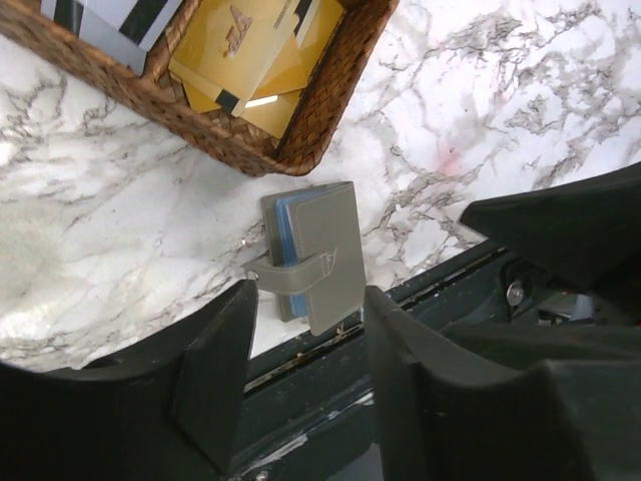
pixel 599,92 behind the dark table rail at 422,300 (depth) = 0.079 meters
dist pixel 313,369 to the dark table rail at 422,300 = 0.133 meters
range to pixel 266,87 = 0.276 meters
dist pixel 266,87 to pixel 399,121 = 0.128 meters
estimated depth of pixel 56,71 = 0.225 meters
